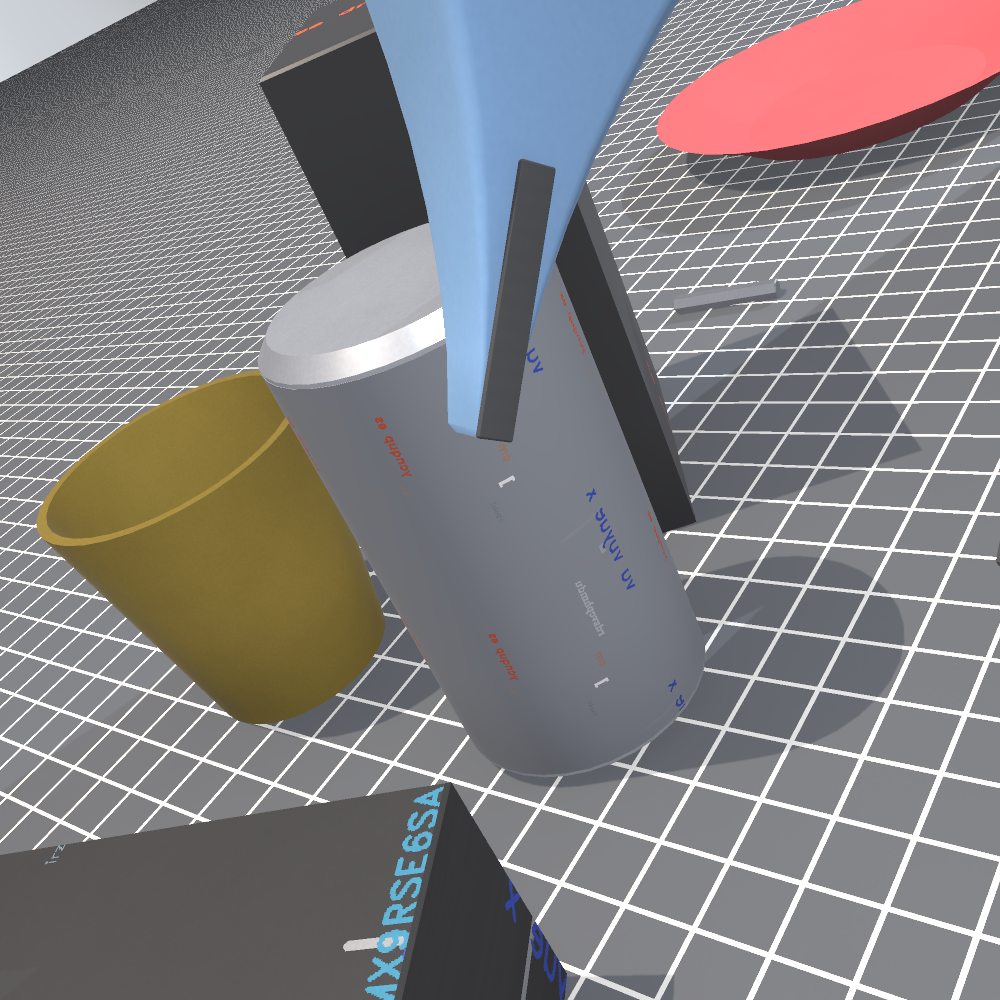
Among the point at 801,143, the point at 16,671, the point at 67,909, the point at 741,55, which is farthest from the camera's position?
the point at 741,55

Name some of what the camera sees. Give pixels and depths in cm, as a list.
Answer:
- plate (840,81): 59.1 cm
- can (491,526): 23.0 cm

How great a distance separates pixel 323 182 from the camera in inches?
11.05

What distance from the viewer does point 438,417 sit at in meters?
0.216

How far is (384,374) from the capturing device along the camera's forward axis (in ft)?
0.691

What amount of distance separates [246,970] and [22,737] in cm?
23.9

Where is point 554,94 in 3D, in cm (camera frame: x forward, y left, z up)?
(11.5, -0.6, 4.1)

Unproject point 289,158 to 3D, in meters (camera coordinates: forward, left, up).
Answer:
(1.007, 0.188, 0.305)

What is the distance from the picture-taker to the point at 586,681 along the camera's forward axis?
0.253 meters

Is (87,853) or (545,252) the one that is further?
(87,853)

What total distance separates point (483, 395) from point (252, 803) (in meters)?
0.227

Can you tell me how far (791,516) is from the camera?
321mm

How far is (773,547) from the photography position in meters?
0.313

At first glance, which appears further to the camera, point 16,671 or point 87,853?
point 16,671

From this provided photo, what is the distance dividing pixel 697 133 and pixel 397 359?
1.379ft

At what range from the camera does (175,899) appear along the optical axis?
201 mm

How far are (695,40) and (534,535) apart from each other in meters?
0.661

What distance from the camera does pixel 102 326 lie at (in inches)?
31.01
